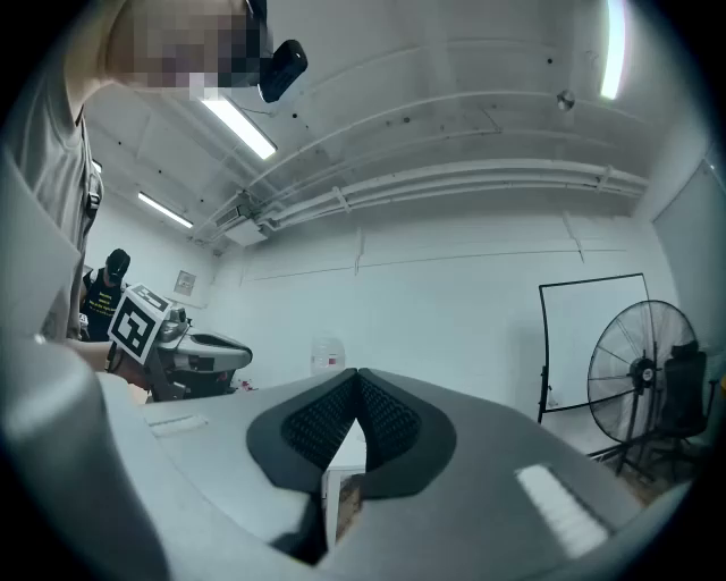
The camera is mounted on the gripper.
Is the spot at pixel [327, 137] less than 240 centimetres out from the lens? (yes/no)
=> yes
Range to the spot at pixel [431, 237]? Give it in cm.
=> approx. 170.9 centimetres
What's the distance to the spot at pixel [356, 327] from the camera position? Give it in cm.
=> approx. 174.3 centimetres
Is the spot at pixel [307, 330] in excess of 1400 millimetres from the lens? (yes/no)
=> yes
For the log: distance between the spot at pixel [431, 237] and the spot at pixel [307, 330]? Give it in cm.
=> approx. 177.3 centimetres
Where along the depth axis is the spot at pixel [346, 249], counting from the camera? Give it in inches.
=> approx. 84.7 inches
